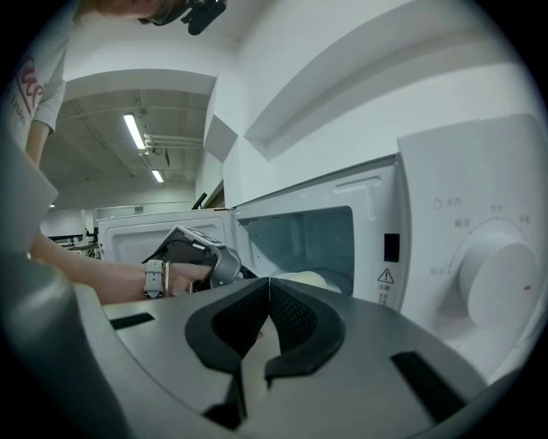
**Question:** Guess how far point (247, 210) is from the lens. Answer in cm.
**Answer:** 26.4

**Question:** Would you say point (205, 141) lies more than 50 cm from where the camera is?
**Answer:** Yes

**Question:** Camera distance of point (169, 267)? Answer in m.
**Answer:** 0.117

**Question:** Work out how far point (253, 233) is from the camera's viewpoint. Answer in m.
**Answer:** 0.369

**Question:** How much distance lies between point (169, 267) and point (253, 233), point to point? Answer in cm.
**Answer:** 25.9

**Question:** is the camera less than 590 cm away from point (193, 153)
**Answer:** Yes

